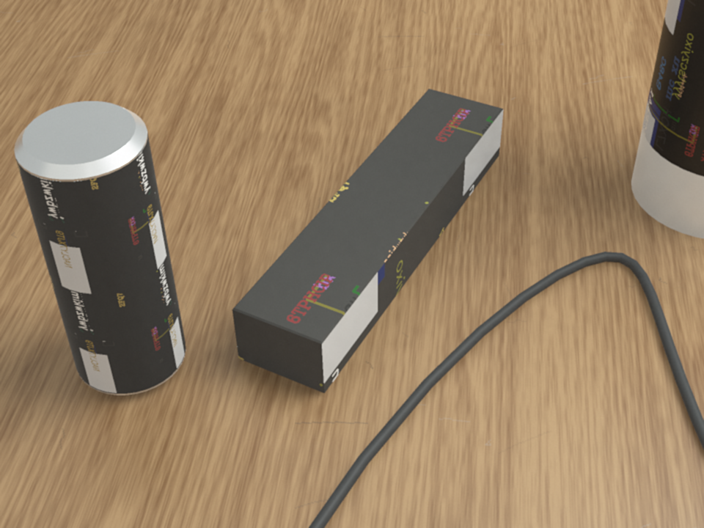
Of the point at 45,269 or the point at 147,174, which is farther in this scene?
the point at 45,269

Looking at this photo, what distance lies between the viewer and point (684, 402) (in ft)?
1.55

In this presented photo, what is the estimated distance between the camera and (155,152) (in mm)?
633

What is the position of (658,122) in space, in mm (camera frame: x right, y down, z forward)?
(163, -75, 548)

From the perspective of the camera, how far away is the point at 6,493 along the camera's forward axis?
0.45 meters

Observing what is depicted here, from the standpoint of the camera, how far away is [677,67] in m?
0.52

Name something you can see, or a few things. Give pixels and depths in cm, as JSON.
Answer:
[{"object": "box", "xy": [367, 241], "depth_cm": 51.4}]

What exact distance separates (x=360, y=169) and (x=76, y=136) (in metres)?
0.18

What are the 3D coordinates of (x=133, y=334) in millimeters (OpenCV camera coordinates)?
(-97, 31, 458)

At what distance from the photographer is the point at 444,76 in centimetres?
69.3

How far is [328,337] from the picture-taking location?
46.7 cm

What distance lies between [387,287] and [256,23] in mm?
313

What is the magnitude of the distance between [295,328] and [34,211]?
0.411ft

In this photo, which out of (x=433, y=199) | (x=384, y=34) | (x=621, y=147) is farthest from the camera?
(x=384, y=34)

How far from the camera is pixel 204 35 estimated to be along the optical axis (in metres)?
0.74

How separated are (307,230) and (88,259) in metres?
0.13

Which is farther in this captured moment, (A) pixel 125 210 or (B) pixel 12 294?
(B) pixel 12 294

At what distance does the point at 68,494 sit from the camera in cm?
44.6
